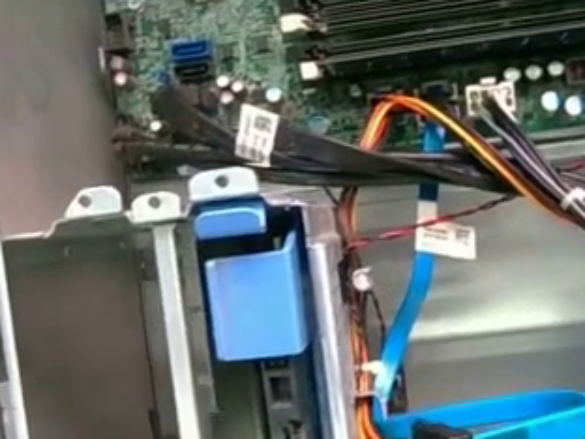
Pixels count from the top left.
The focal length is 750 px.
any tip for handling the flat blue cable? Hold it by its connector rather than pulling on the cable, and don't crease it.
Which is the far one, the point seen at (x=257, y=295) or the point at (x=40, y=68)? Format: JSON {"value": "point at (x=40, y=68)"}
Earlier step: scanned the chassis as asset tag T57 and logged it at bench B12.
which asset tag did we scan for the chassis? The chassis was scanned as asset tag T57.
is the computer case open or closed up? Open, insides exposed
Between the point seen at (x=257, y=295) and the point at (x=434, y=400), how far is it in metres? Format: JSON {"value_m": 0.179}
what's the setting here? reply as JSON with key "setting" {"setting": "inside of a desktop computer case"}
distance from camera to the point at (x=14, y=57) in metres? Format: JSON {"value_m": 0.258}
